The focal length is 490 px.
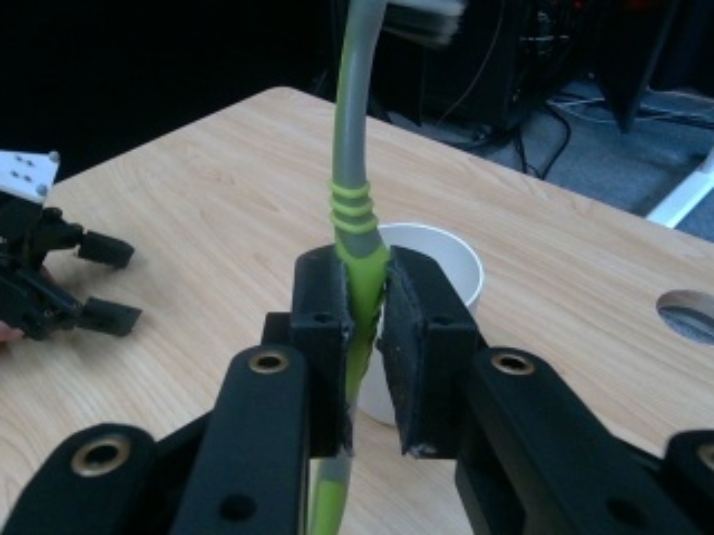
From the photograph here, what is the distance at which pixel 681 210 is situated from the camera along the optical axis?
4.486ft

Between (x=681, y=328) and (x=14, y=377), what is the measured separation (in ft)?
1.53

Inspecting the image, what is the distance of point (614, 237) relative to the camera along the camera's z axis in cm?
41.1

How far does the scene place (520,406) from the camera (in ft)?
0.21

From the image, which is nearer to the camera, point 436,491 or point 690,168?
point 436,491

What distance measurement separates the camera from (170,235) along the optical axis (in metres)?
0.44

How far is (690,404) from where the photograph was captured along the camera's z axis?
0.30 m

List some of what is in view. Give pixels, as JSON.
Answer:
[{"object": "cup", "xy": [449, 261]}]

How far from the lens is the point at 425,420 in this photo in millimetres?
80

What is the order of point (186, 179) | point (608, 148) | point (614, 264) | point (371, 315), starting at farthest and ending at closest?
point (608, 148) → point (186, 179) → point (614, 264) → point (371, 315)

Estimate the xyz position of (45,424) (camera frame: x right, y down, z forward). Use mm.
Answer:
(-201, 102, 295)

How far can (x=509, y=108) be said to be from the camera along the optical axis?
64.67 inches

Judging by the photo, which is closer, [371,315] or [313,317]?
[313,317]

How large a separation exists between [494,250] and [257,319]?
0.20 meters

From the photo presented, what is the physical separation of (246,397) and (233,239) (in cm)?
38.5

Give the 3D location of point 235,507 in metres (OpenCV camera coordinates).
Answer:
(-0.012, 0.024, 0.048)

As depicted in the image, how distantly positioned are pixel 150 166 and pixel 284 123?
0.556 ft

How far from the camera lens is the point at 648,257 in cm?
39.2
